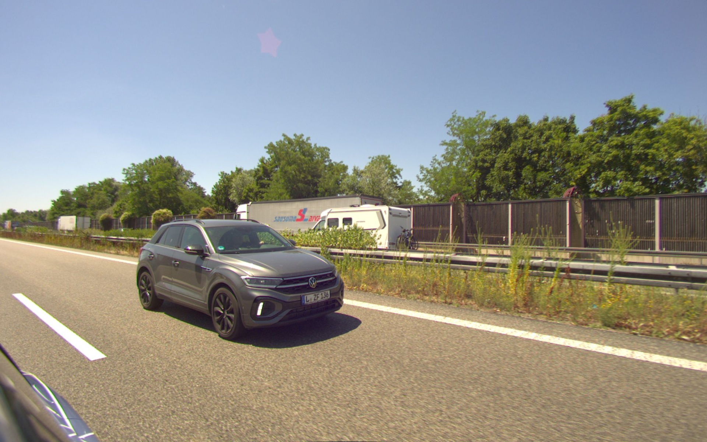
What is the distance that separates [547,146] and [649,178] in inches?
246

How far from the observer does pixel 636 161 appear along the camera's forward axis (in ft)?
77.1

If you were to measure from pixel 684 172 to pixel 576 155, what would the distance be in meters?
6.04

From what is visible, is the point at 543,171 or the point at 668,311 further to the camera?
the point at 543,171

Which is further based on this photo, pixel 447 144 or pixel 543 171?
pixel 447 144

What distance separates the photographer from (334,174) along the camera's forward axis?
154ft

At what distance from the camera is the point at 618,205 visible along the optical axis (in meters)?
23.0

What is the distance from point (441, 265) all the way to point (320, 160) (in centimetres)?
4195

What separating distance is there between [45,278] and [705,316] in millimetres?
14620

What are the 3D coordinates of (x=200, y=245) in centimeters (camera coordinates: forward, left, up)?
(790, 317, -54)

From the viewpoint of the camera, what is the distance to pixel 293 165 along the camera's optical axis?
141 ft

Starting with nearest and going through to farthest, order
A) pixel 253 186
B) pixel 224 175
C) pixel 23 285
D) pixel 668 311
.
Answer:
pixel 668 311, pixel 23 285, pixel 253 186, pixel 224 175

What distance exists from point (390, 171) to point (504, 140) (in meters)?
20.6

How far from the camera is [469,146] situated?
32.3 meters

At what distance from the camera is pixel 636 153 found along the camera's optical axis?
932 inches

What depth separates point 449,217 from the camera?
1891 centimetres

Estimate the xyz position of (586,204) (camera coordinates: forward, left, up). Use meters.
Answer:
(24.44, -15.84, 0.96)

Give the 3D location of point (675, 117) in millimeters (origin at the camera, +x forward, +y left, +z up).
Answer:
(25419, -22648, 6863)

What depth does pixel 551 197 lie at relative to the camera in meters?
25.6

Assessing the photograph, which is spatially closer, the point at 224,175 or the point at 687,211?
the point at 687,211

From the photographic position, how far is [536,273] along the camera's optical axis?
677cm

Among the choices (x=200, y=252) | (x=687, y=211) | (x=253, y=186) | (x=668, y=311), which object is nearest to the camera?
(x=668, y=311)

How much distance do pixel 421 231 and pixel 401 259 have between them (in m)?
8.83
